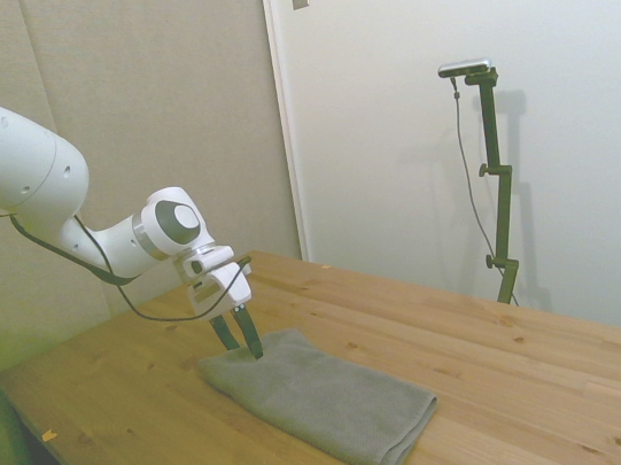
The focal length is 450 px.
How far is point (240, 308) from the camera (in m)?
0.80
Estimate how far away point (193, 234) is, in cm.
77.3
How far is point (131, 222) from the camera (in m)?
0.74
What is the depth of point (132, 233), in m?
0.73
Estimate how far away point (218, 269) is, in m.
0.78
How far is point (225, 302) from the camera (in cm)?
79.0
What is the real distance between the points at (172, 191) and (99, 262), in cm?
17.9
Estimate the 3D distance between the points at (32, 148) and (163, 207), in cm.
25.2
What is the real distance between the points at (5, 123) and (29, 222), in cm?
14.1
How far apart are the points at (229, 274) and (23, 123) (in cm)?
38.3
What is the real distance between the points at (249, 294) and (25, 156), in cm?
40.4
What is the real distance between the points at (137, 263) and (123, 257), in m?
0.02
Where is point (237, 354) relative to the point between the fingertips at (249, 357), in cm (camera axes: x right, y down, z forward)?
-2.9, 0.4, 3.0
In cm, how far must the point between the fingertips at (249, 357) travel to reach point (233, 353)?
4.4
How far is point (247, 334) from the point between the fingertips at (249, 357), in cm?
7.0
